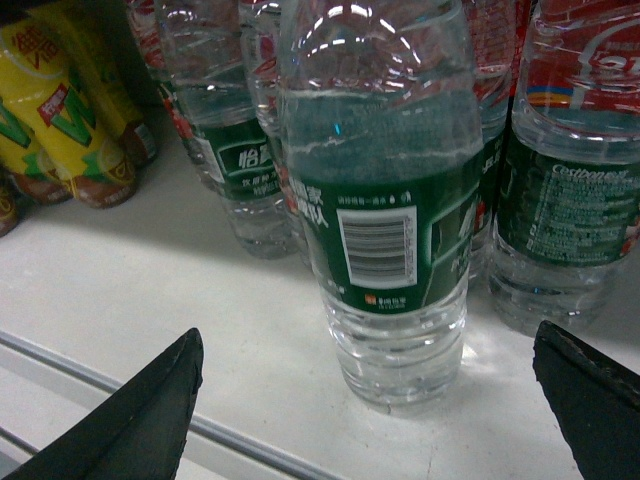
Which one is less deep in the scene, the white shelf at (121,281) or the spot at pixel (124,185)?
The white shelf at (121,281)
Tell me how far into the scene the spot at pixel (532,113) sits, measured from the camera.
155mm
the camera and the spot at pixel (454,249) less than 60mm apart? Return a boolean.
False
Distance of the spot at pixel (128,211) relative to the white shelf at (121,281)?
103mm
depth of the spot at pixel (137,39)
302mm
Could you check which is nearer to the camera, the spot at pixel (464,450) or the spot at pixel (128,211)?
The spot at pixel (464,450)
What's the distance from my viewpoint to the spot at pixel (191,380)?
94mm
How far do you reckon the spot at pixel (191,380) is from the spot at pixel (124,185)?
363mm
